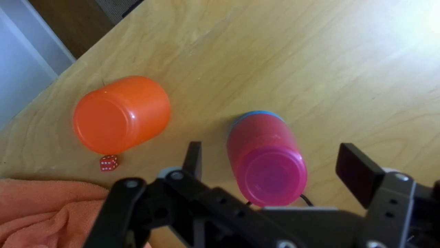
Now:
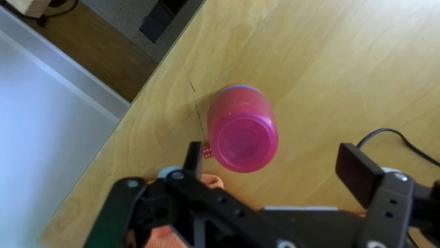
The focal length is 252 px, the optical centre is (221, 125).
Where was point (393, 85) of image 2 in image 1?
[309, 141]
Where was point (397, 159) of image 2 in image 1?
hidden
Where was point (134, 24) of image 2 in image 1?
[119, 9]
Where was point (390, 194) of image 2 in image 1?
on the gripper
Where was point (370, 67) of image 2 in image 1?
[290, 118]
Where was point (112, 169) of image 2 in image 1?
[3, 157]
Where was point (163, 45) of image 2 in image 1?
hidden
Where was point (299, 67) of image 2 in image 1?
[219, 100]
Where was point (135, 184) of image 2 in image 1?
on the gripper
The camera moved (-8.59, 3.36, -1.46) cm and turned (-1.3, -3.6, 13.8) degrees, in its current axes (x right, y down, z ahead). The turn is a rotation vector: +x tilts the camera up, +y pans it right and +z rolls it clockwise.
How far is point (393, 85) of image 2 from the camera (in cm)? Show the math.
Same point in image 1: (309, 141)
Lens distortion: small
Corrected for the turn = (309, 141) rotated by (1.3, 3.6, -13.8) degrees = (328, 112)
Disparity in x = 328 - 393 = -65 px
Pixels from centre = 328 - 221 = 107 px
Depth = (focal length × move right - pixels from centre × move ahead) / disparity = (252 × (-8.59) - 107 × (-1.46)) / (-65) = (-2164.68 - (-156.22)) / (-65) = -2008.46 / (-65) = 30.9 cm
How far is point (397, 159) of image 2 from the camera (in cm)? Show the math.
Same point in image 1: hidden, so can't triangulate
Estimated depth ≈ 33.4 cm
